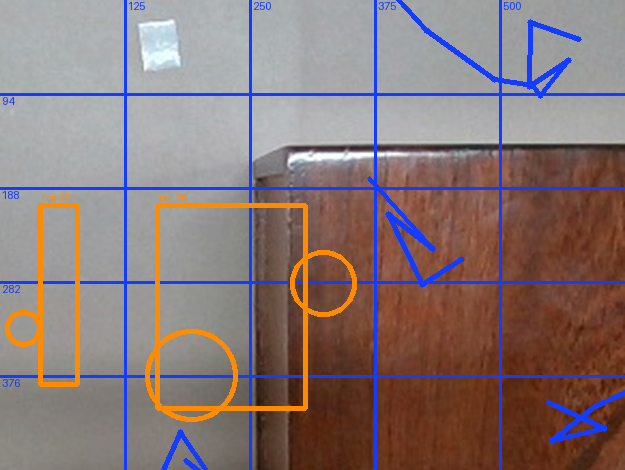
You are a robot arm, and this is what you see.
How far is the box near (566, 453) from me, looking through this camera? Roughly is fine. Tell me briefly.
379 mm from the camera.
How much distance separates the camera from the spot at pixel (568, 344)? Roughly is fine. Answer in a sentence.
Its depth is about 376 mm.
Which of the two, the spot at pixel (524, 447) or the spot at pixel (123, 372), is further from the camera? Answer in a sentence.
That would be the spot at pixel (123, 372).
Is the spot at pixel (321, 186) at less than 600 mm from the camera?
yes
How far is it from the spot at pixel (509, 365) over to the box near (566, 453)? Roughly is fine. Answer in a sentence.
My estimate is 50 mm.
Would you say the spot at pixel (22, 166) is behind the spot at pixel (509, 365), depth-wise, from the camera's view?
yes
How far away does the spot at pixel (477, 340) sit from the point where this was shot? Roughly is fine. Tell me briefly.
Around 369 mm.
